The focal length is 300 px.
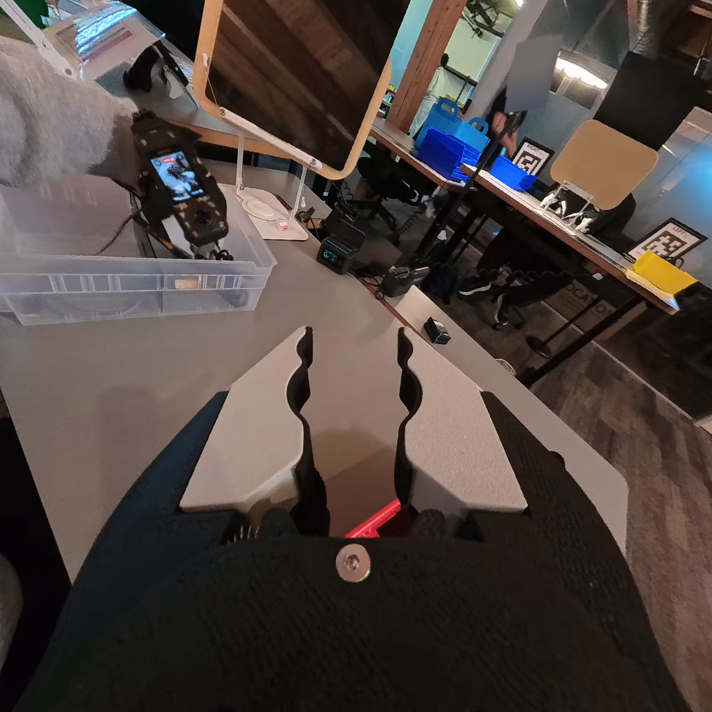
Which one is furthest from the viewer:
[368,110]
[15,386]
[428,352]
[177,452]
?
[368,110]

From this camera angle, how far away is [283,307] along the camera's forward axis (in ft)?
1.747

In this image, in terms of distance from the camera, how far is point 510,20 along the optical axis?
3028 mm

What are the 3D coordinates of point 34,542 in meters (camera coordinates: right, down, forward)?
(-0.322, 0.187, 0.300)

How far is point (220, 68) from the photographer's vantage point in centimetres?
55.3

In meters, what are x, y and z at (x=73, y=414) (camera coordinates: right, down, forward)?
(-0.280, 0.058, 0.297)

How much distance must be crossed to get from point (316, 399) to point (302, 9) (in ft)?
2.198

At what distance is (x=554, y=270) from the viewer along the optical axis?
1.527 meters

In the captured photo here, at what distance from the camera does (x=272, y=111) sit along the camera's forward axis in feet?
1.891

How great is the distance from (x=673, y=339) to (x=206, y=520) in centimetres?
427.0

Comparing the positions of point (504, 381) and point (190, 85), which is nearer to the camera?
point (504, 381)

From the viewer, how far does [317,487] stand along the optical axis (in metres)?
0.346

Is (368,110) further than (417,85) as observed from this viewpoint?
No

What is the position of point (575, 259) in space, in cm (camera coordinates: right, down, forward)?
(111.7, -48.9, 151.9)

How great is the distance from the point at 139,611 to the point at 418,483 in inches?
2.13

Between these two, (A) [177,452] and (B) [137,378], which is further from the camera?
(B) [137,378]

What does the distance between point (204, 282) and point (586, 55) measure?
4366 mm

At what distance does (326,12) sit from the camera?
0.518m

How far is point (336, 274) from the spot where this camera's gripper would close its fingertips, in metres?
0.552

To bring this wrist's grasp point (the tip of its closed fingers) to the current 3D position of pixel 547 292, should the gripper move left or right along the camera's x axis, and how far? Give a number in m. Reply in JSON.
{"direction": "right", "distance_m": 1.335}

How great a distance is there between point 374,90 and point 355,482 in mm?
682

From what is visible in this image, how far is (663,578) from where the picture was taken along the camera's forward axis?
1429 mm

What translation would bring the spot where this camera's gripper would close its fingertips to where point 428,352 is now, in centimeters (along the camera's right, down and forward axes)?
(2.8, 1.2, -4.1)

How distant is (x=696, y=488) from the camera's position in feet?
6.985

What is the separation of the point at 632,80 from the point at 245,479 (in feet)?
5.816

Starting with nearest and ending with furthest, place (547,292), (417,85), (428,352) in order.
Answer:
(428,352) < (547,292) < (417,85)

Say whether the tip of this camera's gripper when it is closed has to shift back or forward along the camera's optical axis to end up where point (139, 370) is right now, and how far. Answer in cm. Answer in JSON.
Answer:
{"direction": "forward", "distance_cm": 19.9}
